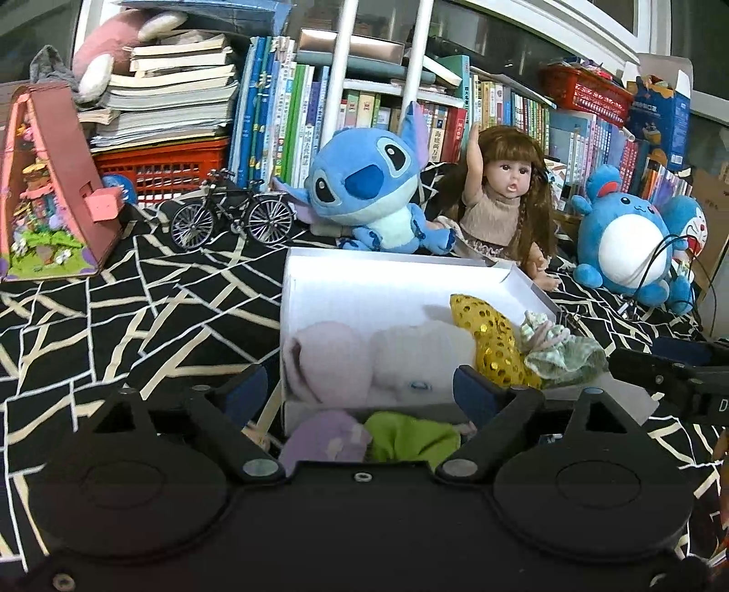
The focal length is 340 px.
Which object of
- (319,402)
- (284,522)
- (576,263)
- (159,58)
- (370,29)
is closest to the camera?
(284,522)

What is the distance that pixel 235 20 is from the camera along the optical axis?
1.082 ft

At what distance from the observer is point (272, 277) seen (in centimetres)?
38.5

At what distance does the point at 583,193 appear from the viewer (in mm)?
588

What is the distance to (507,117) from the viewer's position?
1.798 feet

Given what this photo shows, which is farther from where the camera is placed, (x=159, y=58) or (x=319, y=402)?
(x=159, y=58)

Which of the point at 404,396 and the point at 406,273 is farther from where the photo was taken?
the point at 406,273

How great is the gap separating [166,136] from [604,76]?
0.818m

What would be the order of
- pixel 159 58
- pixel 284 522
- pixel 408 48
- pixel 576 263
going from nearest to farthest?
pixel 284 522 → pixel 159 58 → pixel 408 48 → pixel 576 263

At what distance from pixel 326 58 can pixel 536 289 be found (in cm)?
43.3

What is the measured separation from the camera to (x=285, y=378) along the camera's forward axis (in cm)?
21.4

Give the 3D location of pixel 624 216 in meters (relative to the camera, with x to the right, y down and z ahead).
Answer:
(0.457, -0.124, 0.453)

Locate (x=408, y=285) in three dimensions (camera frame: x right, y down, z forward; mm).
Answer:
(54, -2, 394)

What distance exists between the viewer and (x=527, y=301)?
396mm

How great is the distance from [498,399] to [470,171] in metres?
0.417

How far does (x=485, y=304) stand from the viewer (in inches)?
11.73

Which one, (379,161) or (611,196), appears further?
(611,196)

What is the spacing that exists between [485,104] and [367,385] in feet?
1.816

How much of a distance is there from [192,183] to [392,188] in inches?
11.01

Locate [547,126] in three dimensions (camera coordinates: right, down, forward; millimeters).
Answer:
(378, -328, 565)

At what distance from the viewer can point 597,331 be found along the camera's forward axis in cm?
38.0

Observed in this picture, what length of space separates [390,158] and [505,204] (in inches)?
7.80

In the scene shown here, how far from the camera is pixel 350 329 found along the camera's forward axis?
0.763 feet
